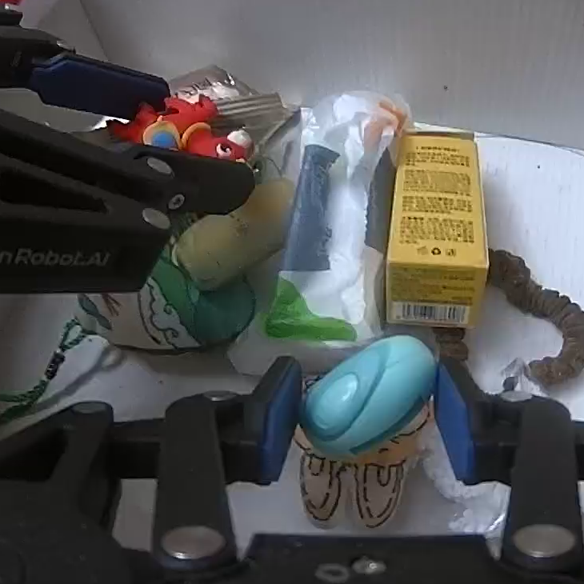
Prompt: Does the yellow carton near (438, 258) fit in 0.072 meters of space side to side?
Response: Yes.

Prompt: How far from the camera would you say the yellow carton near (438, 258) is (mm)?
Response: 180 millimeters.

